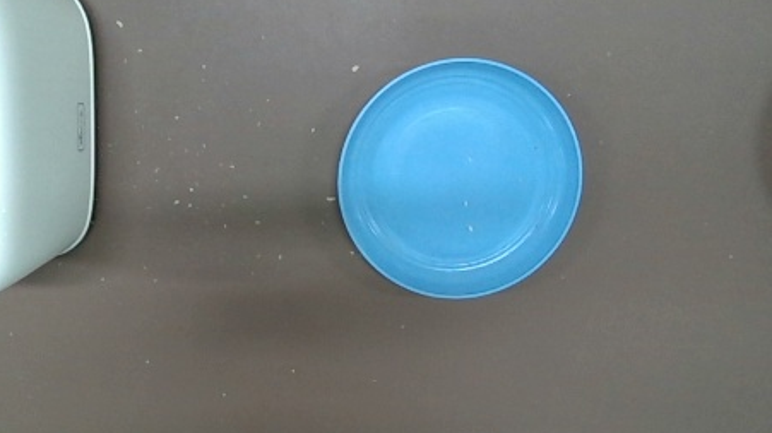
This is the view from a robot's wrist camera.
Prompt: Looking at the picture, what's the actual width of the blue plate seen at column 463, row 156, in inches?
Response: 7.8 in

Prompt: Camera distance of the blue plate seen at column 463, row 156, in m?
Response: 0.552 m

